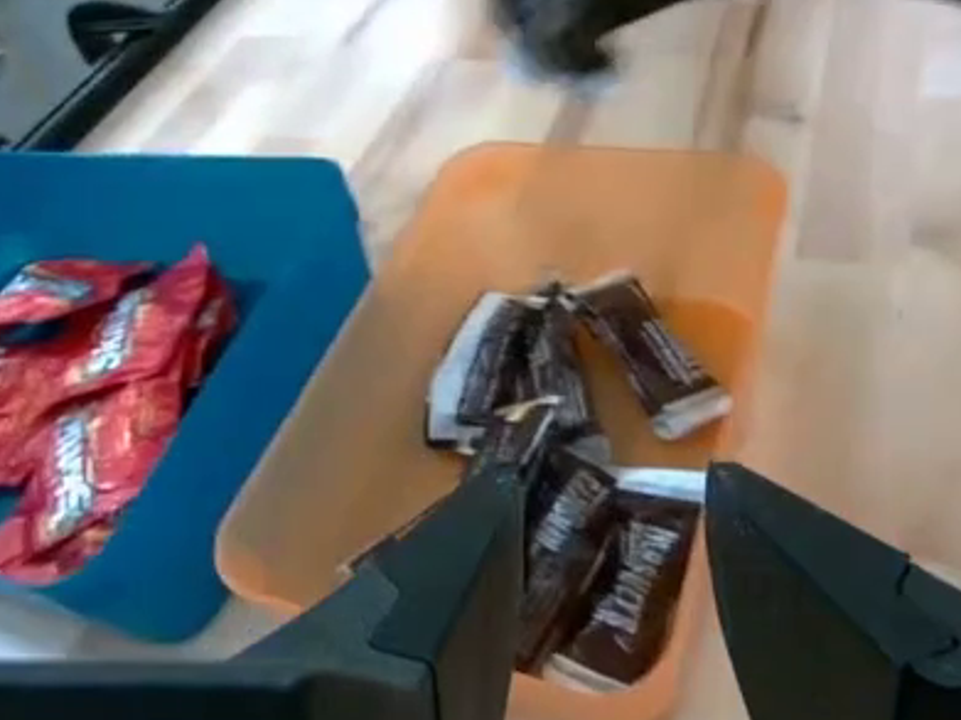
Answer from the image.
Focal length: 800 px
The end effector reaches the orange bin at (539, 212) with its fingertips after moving 1.2 centimetres left, 0.1 centimetres up and 22.0 centimetres forward.
